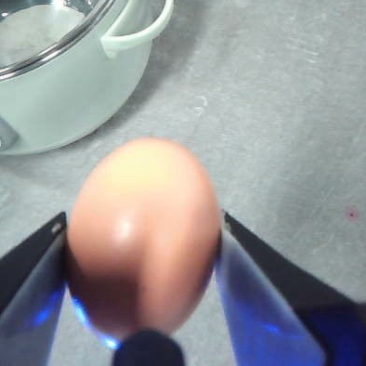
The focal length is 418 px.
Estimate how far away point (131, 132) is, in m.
0.402
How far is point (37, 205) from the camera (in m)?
0.382
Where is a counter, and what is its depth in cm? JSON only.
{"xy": [320, 106], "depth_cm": 39.0}
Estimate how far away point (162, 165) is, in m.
0.111
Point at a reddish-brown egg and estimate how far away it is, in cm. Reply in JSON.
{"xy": [144, 237], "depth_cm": 9.8}
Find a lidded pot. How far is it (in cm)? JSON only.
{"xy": [6, 31], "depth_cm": 43.1}
